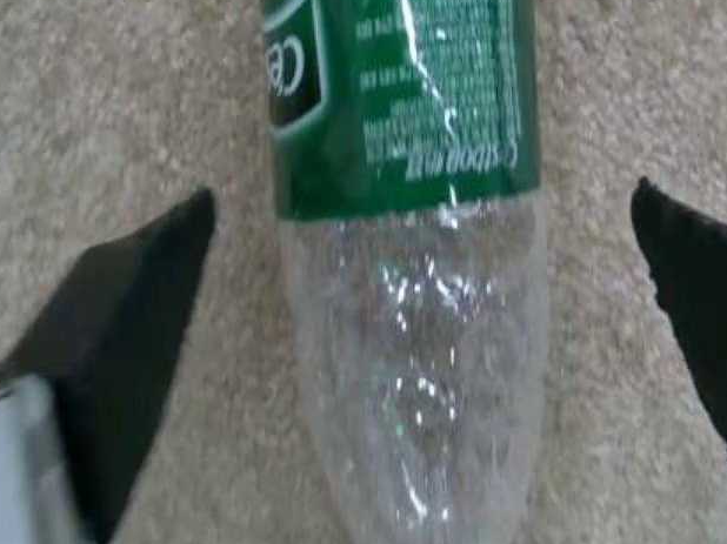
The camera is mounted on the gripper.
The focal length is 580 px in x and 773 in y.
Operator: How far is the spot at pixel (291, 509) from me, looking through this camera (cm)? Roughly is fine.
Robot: 16 centimeters.
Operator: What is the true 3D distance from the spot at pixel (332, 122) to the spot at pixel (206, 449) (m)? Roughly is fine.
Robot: 0.09 meters.
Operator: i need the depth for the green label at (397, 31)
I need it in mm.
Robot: 101 millimeters.
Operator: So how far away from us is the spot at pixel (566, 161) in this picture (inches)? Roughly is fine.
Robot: 6 inches.
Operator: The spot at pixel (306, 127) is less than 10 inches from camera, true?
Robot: Yes.
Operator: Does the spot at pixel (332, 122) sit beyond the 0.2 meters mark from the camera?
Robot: No.
